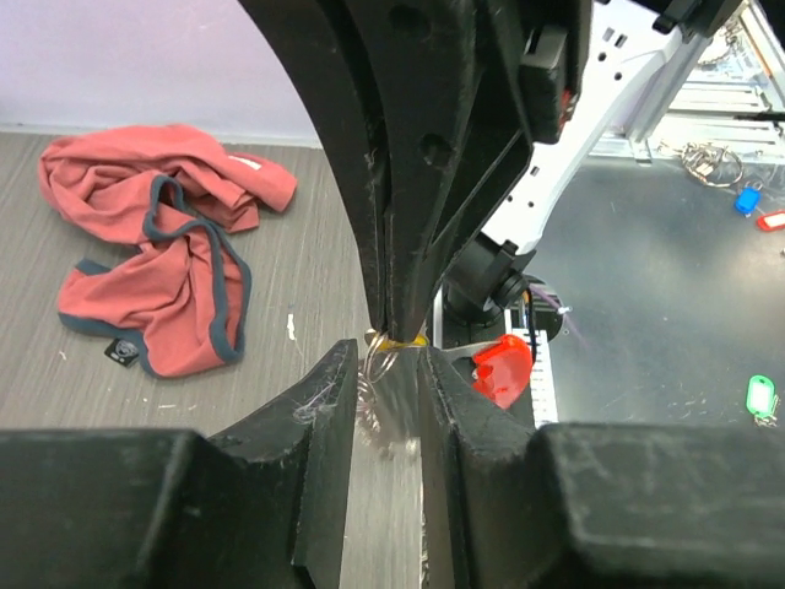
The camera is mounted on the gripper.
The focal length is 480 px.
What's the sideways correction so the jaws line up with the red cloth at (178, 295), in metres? left: 0.24 m
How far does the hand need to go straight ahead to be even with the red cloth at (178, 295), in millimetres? approximately 256 mm
